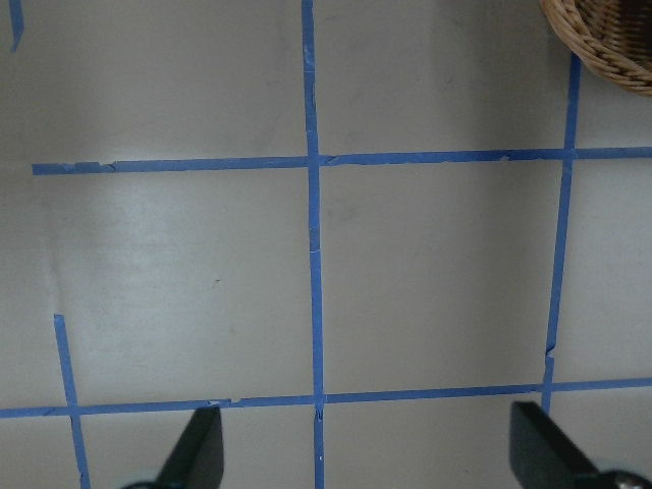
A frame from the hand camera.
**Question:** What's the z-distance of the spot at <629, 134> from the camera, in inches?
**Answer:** Roughly 17.1 inches from the viewpoint.

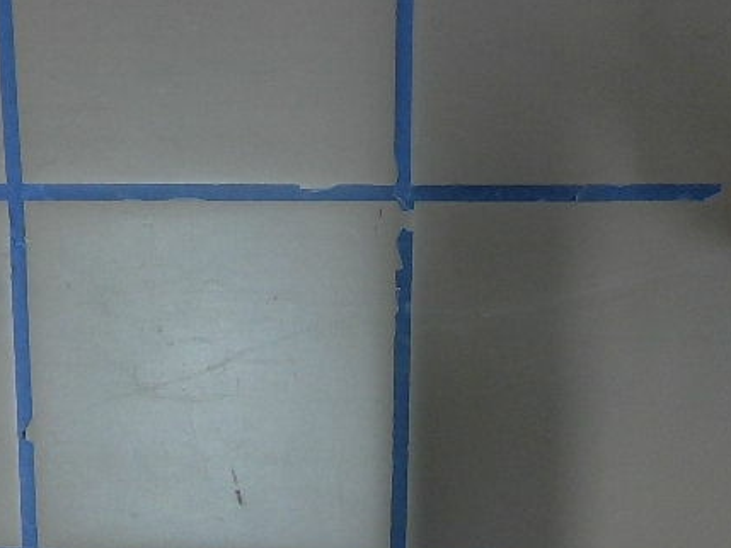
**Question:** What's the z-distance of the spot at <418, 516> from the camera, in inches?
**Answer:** Roughly 19.6 inches from the viewpoint.

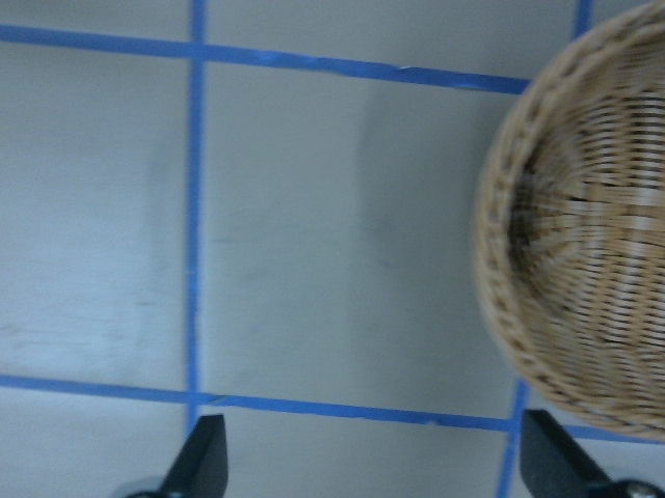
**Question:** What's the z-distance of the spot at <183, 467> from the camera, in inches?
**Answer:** Roughly 4.5 inches from the viewpoint.

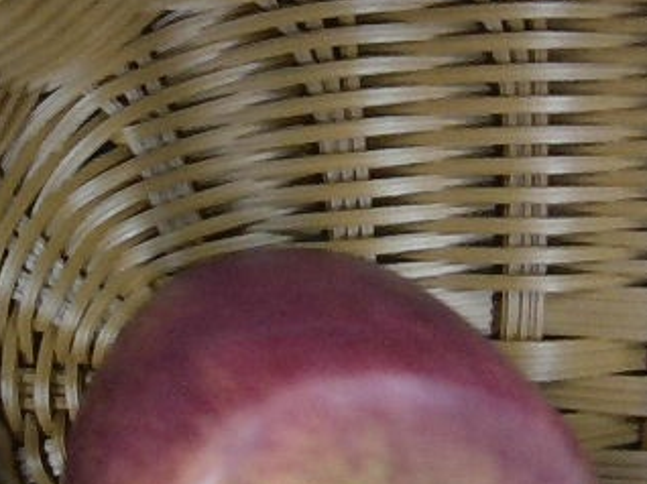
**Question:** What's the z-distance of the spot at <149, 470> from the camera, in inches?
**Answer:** Roughly 4.7 inches from the viewpoint.

